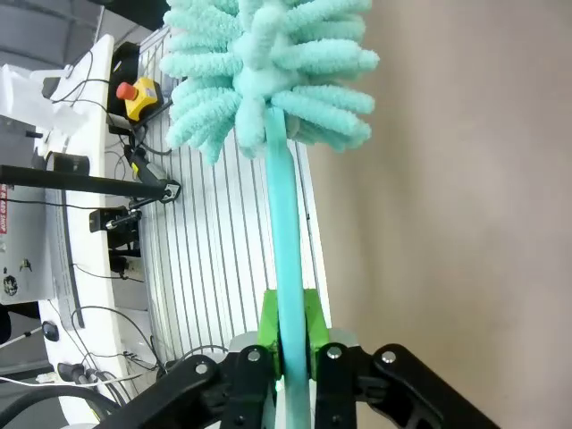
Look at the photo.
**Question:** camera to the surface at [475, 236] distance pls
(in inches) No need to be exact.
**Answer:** 10

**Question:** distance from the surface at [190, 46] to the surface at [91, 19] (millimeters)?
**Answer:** 3970

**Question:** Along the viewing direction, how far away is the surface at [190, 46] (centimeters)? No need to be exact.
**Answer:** 10

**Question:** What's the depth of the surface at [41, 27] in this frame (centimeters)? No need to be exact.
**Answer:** 221

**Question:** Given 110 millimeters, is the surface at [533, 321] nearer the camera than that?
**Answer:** no

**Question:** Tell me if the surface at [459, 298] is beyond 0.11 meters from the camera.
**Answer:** yes

